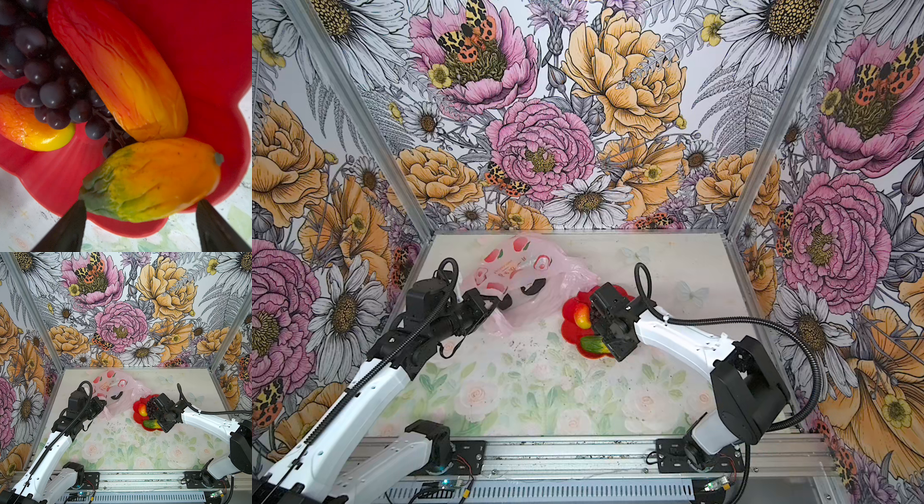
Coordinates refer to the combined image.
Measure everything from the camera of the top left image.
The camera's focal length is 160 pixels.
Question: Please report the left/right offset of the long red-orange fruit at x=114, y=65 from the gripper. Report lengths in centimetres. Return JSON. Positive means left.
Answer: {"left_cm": 1.4}

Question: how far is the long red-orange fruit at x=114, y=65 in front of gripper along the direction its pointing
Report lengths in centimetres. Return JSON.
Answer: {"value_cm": 3.7}

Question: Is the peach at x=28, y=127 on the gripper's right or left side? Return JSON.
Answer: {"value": "left"}

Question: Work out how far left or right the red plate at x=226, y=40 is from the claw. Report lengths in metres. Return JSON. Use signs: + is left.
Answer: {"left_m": -0.045}

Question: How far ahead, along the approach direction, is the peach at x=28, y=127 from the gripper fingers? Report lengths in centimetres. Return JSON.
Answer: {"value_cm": 6.4}

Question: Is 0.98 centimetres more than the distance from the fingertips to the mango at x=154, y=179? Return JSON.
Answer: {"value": false}

